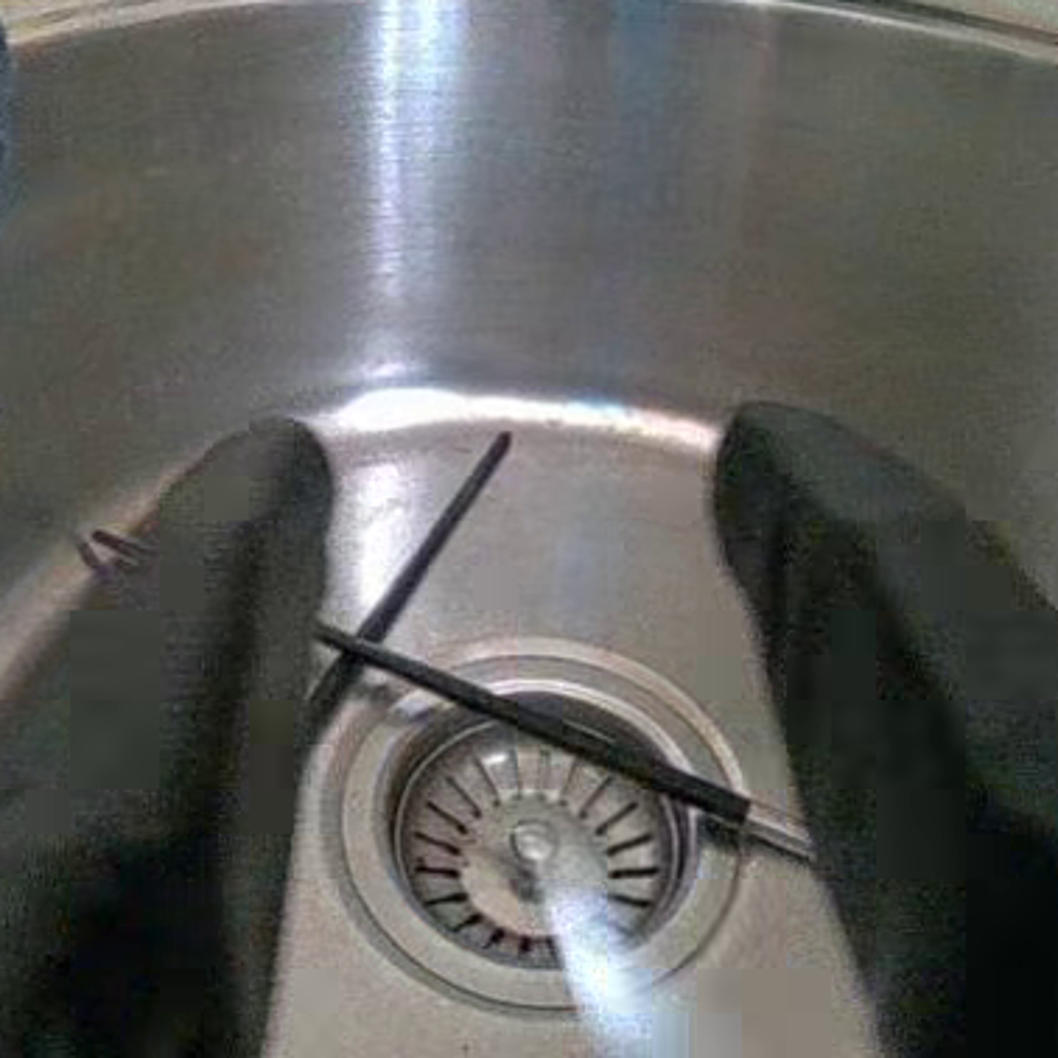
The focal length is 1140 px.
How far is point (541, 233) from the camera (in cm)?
40.3
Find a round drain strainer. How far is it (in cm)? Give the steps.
Location: (499, 807)
Endpoints: (400, 800), (662, 913)
Size in the image = √((662 - 400)² + (913 - 800)²) = 285 px
Actual size ≈ 8.3 cm
Distance from the camera = focal length × actual size / size in the image = 1140 × 8.3 / 285 = 33.2 cm
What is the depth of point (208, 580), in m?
0.07
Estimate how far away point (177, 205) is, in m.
0.36
